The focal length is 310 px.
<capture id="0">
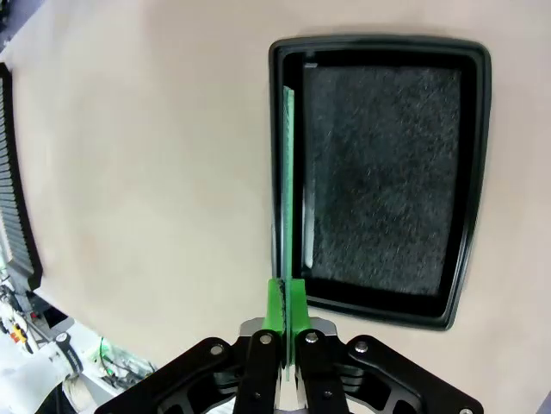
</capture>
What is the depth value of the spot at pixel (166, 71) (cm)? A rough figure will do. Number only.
26
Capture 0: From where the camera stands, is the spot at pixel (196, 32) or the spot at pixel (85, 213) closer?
spot at pixel (196, 32)
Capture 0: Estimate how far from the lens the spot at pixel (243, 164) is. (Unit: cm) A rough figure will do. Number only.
25
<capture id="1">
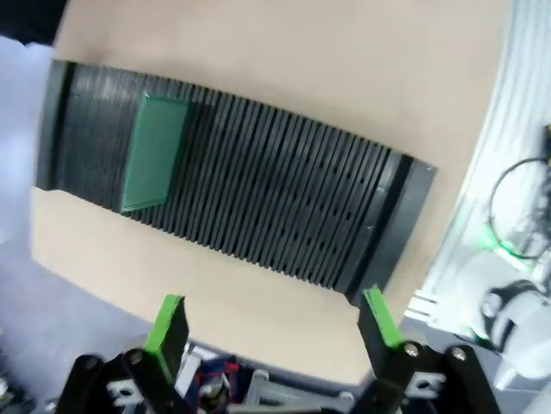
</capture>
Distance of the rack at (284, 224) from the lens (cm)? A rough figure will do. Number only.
35
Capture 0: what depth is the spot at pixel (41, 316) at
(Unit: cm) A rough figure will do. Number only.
168
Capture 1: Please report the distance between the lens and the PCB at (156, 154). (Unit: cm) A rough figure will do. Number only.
31
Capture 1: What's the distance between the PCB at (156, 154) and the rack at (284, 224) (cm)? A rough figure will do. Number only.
16
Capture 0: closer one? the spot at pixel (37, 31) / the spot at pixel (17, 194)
spot at pixel (37, 31)
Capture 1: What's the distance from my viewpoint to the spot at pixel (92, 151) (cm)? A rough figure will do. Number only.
35
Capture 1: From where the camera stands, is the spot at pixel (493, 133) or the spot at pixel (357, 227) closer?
spot at pixel (357, 227)
